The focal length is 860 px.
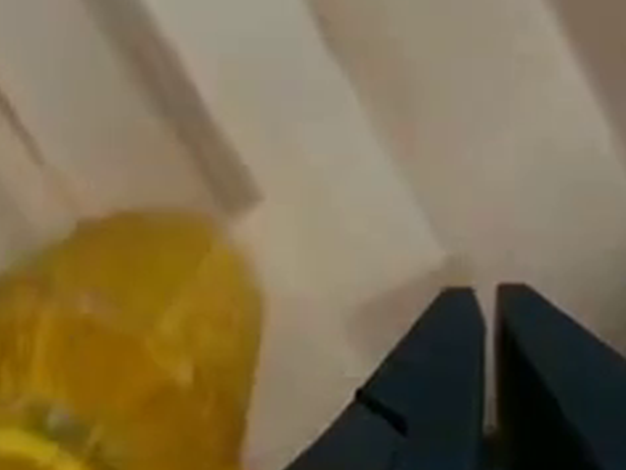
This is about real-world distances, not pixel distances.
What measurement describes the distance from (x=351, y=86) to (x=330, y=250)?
45 mm

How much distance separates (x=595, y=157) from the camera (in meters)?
0.21

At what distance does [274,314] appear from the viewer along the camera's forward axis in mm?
242

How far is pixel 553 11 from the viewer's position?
204mm

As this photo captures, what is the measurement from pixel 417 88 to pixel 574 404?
6.01 inches

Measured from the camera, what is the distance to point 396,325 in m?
0.24

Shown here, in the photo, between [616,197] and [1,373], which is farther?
[616,197]

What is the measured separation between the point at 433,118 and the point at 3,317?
4.34 inches

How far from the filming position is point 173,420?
0.17m

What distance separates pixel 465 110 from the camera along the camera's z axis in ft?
0.71

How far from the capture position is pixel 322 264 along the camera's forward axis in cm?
23.5

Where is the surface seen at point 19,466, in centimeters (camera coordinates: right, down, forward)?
(-4.6, 3.6, 14.5)

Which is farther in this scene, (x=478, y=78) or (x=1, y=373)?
(x=478, y=78)

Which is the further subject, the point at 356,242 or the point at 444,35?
the point at 356,242

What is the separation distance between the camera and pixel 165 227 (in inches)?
9.11

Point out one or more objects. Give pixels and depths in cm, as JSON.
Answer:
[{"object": "amber vase", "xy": [70, 402], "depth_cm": 15.7}]

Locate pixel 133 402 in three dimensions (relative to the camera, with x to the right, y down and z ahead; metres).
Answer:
(-0.032, 0.030, 0.164)

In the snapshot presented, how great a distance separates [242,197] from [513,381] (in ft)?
0.50
